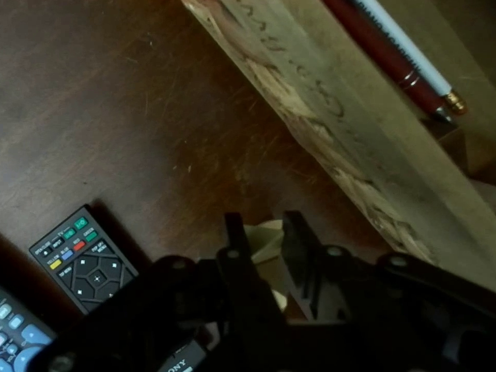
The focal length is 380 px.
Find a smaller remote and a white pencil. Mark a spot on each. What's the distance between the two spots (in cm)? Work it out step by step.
Smaller remote: pixel (81, 259), depth ~ 22.8 cm
White pencil: pixel (393, 35), depth ~ 20.6 cm
Difference across the image ~ 21.7 cm
Depth difference = 22.8 - 20.6 = 2.2 cm
Total distance = sqrt(difference across the image**2 + depth difference**2) = sqrt(21.7**2 + 2.2**2) = 21.8 cm
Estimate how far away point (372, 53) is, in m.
0.21
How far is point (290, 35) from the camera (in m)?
0.13
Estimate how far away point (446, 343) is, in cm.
10.7
